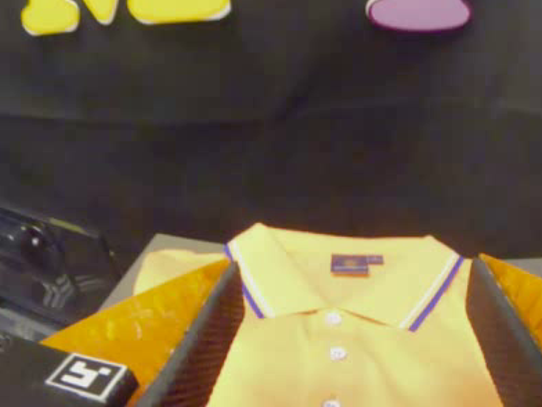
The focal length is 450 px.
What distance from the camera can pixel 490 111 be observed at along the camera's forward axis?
21.83 inches

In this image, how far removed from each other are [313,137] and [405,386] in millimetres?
495

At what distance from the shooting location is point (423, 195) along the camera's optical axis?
677mm

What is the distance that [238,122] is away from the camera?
2.132 feet

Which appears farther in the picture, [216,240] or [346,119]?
[216,240]

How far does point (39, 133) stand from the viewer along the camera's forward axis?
748 millimetres

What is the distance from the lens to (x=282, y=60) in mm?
571

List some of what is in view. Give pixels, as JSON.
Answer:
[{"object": "shirt collar", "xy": [342, 276]}]

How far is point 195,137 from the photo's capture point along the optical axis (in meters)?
0.68

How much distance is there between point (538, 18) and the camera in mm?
441

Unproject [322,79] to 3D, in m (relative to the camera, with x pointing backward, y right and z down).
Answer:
(-0.582, 0.069, -0.192)

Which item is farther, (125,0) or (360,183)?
(360,183)

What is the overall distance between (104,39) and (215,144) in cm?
25.1

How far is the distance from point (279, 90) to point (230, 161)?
0.16 meters

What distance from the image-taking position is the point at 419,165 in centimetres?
64.3

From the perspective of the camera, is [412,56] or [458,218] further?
[458,218]

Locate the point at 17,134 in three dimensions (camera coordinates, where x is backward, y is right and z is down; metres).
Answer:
(-0.767, -0.506, -0.110)

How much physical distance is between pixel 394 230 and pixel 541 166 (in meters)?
0.27
